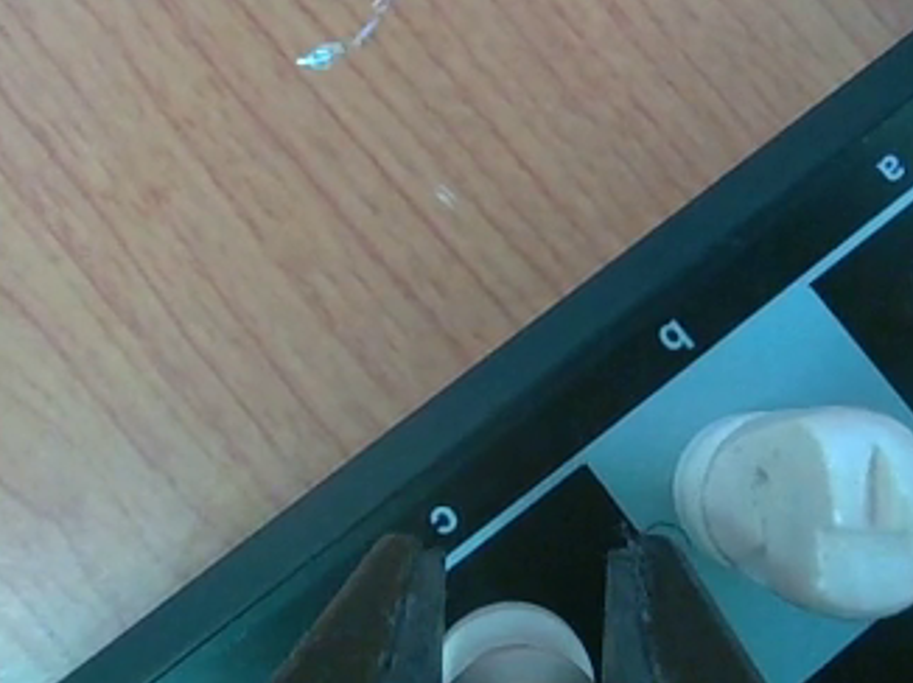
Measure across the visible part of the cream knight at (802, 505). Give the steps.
Physical span ≈ 1.5 cm
Endpoints: (802, 410), (802, 608)
Apparent span = 608 − 410 = 198 px
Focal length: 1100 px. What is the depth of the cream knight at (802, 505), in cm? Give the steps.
Depth = focal length × physical span ÷ apparent span = 1100 × 1.5 ÷ 198 = 8.3 cm
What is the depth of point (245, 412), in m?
0.135
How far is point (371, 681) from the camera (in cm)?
6.6
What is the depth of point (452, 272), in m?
0.139
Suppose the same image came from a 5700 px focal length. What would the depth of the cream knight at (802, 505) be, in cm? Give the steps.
Depth = focal length × physical span ÷ apparent span = 5700 × 1.5 ÷ 198 = 43.2 cm
